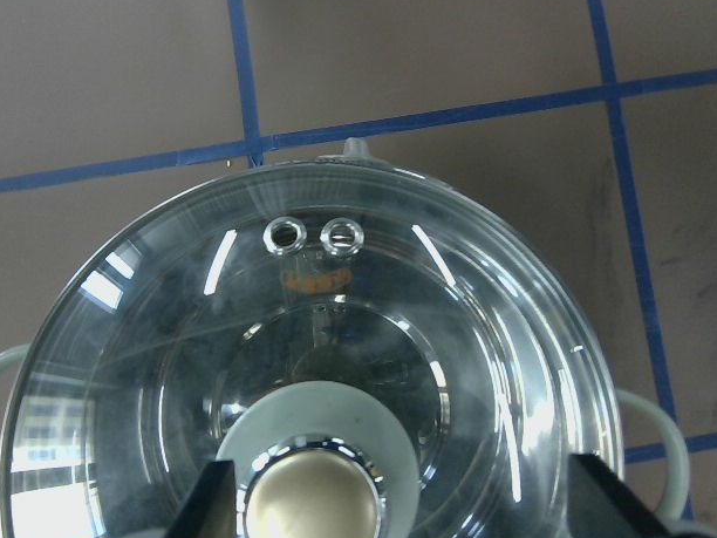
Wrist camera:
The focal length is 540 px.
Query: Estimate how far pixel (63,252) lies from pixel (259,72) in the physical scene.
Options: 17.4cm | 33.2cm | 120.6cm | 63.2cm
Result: 17.4cm
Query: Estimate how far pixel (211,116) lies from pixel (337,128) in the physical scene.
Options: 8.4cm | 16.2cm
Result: 8.4cm
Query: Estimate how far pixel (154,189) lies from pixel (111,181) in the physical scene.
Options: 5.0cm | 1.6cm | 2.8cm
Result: 2.8cm
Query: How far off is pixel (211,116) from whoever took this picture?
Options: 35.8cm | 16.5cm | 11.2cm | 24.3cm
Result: 35.8cm
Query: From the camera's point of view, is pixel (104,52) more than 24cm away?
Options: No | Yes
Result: Yes
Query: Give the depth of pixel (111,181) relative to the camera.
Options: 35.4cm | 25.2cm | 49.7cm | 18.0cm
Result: 35.4cm
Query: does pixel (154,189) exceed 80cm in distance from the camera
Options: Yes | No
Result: No
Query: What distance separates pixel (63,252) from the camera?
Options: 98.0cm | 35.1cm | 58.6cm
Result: 35.1cm
